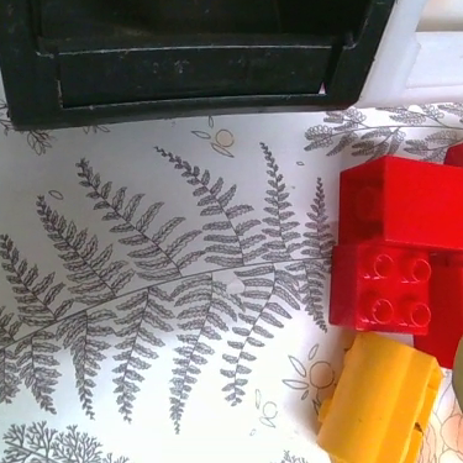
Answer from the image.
Is it an upward or downward move in the gripper's image to point at the black bin at 177,70?
Answer: Up
Work out how far left or right the black bin at 177,70 is from the claw.
Answer: Left: 0.011 m
Along the approach vector, what's the offset from the TCP to the black bin at 177,70?
Answer: 0.080 m
